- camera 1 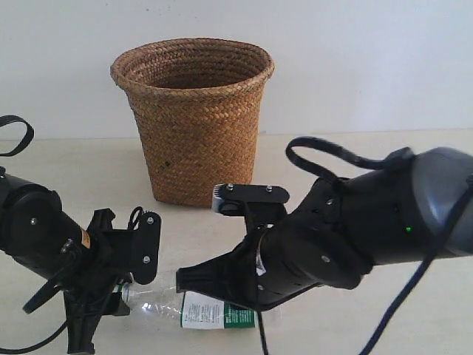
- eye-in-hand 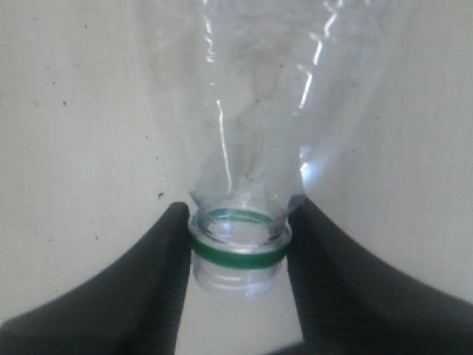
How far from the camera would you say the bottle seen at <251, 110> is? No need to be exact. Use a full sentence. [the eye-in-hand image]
The distance between the camera and the bottle seen at <251, 110> comes out to 0.13 m.
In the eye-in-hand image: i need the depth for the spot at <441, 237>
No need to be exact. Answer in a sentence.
The distance between the lens and the spot at <441, 237> is 0.13 m.
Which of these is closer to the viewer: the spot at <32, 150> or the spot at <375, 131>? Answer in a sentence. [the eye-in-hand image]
Of the spot at <32, 150> and the spot at <375, 131>, nearest the camera position is the spot at <375, 131>.
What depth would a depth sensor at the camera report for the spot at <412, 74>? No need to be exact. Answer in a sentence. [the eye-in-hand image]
The estimated depth of the spot at <412, 74> from the camera is 0.12 m.
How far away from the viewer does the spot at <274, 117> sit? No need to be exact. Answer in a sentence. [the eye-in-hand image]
The range from the camera to the spot at <274, 117> is 0.13 m.
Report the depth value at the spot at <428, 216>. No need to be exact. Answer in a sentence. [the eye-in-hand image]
The spot at <428, 216> has a depth from the camera of 0.13 m.
